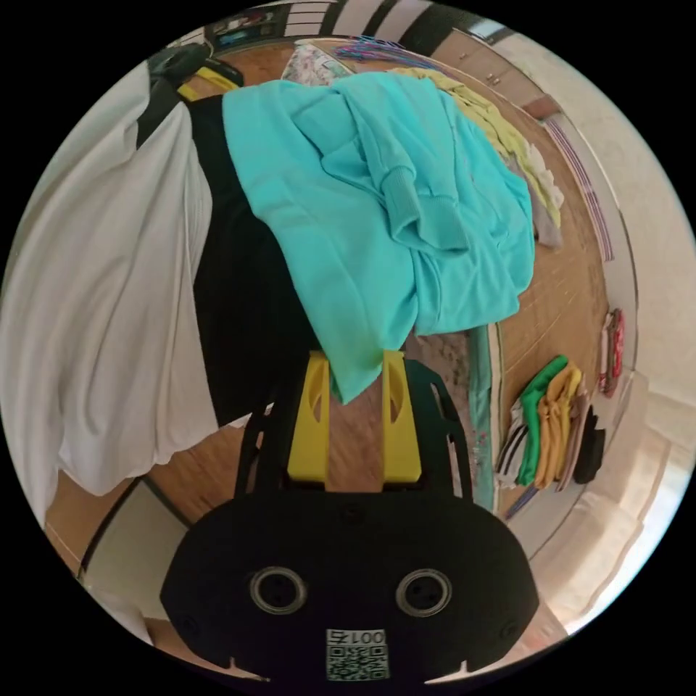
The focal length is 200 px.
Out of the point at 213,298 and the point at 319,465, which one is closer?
the point at 319,465

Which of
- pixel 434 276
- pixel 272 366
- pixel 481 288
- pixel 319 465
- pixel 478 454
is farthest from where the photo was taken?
pixel 478 454

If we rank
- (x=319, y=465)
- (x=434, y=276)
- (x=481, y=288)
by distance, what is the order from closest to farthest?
1. (x=319, y=465)
2. (x=434, y=276)
3. (x=481, y=288)

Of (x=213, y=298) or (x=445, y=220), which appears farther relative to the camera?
(x=445, y=220)

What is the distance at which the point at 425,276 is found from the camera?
224 millimetres

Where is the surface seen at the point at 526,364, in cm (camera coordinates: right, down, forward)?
(47.3, 2.8, 41.8)

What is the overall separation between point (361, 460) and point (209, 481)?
2.822ft

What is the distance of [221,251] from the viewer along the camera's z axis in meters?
0.13

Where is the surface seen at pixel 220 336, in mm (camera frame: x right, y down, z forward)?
(-98, -13, 135)

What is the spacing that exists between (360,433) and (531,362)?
31.51 inches

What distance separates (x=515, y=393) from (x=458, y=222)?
470 mm

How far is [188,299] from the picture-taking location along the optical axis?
112 mm

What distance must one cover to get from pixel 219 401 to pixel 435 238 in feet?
0.91

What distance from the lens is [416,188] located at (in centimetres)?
19.2

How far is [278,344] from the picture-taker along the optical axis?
0.16 metres

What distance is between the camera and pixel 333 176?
0.582 feet

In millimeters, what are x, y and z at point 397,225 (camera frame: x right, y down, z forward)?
(49, -131, 180)

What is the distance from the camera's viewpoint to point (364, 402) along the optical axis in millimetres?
946

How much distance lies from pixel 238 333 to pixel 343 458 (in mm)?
1008

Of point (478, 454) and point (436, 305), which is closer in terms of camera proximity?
point (436, 305)

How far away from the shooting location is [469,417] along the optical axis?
1.578 feet

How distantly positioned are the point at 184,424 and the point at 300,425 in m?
0.14

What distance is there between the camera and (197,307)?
0.12 m
